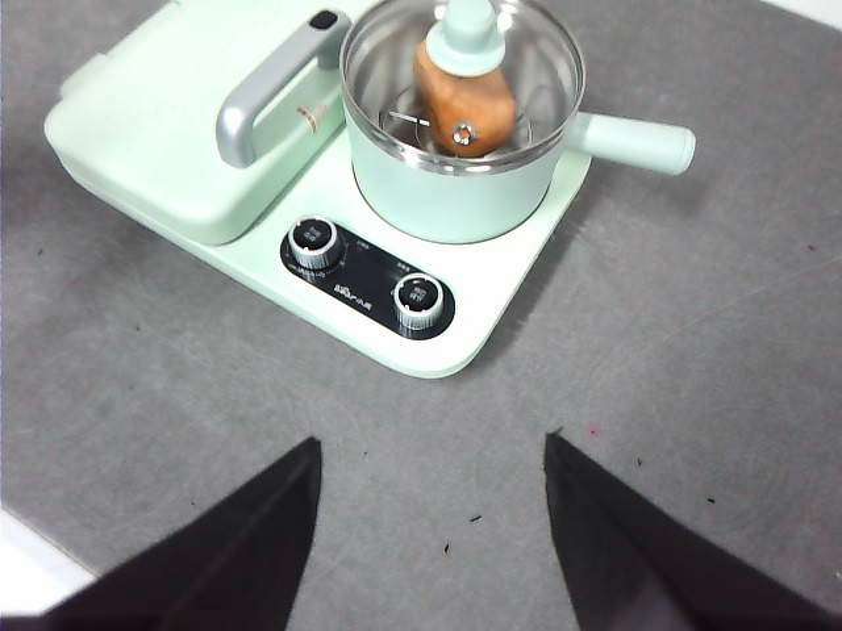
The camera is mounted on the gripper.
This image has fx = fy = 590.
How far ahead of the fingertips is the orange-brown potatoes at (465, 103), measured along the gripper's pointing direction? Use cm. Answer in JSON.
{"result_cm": 30.0}

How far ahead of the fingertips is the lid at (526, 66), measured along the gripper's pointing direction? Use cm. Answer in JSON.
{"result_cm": 34.8}

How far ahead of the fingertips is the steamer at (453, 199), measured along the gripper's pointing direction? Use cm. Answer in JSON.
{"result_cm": 27.5}

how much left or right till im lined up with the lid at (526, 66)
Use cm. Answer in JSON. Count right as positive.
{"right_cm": 6.7}

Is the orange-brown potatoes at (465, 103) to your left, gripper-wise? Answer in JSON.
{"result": false}

